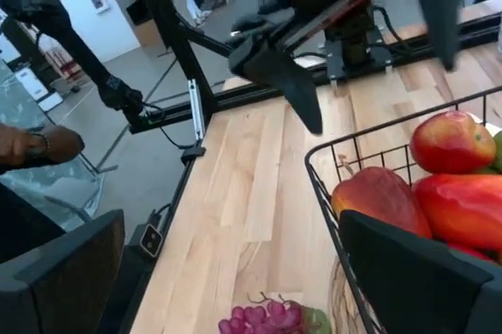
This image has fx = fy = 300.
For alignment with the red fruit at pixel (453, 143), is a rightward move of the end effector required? Yes
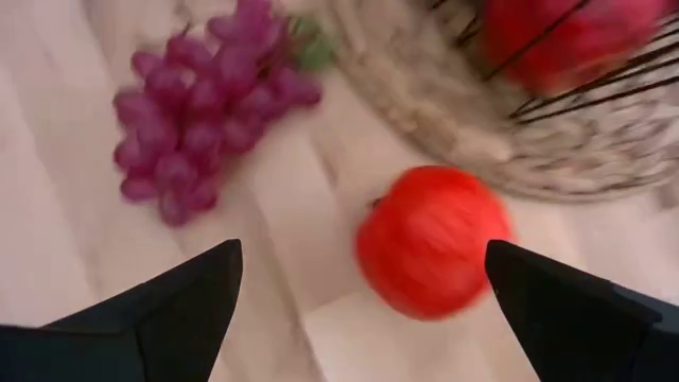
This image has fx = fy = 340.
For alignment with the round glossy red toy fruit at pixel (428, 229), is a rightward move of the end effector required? Yes
